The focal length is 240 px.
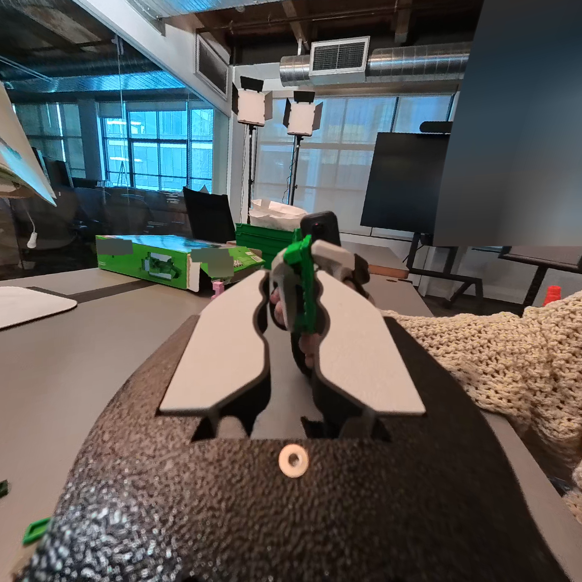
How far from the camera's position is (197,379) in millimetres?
70

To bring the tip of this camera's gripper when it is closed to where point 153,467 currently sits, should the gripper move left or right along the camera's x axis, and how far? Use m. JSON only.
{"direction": "left", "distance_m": 0.028}

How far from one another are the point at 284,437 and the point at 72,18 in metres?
5.184

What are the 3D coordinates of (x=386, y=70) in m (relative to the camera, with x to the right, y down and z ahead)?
(1.156, -2.656, 2.941)

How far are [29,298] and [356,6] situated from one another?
160.16 inches

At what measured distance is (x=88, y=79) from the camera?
389.8 cm

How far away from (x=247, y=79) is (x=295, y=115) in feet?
1.399

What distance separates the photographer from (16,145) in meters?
0.357

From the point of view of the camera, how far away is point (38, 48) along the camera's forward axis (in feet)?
11.650

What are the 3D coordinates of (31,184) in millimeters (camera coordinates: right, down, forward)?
(-351, -144, 329)

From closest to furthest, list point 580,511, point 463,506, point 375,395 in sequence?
point 463,506 < point 375,395 < point 580,511

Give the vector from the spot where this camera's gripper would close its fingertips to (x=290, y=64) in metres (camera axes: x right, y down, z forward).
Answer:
(-0.006, -2.932, 3.029)

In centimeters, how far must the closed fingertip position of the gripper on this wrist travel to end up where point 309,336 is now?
9.4

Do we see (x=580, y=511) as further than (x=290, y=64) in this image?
No

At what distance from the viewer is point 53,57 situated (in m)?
3.694

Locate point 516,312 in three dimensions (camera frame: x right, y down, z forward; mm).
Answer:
(2972, 286, 3220)

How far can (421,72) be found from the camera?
9.449ft

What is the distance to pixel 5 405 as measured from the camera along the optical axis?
18.7 centimetres

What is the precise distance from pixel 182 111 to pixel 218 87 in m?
1.293

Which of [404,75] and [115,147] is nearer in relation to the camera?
[404,75]

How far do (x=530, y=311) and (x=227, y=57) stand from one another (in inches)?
198.66

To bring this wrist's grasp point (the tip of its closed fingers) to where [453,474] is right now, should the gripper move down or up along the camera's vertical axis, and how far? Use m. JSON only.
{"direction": "down", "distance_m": 0.047}

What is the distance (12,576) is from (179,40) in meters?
4.291

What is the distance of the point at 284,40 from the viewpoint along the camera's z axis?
3512 mm

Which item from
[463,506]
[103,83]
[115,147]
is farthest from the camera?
[115,147]

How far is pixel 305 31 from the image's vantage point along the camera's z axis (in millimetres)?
3065

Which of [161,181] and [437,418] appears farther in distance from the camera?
[161,181]
